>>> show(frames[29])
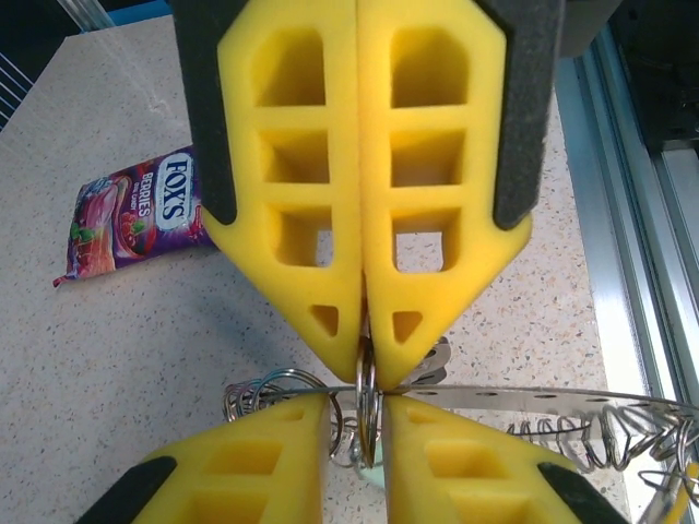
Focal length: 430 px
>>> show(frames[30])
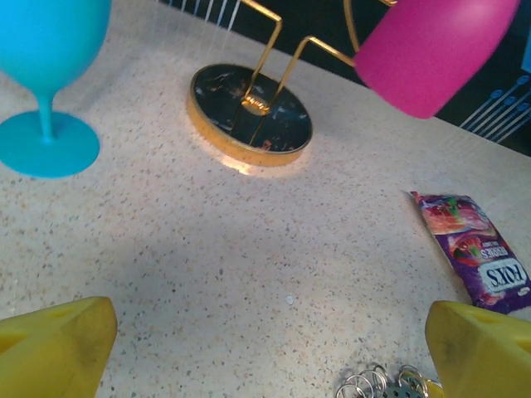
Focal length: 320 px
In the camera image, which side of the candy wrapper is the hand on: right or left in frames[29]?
right
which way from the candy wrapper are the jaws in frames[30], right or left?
left
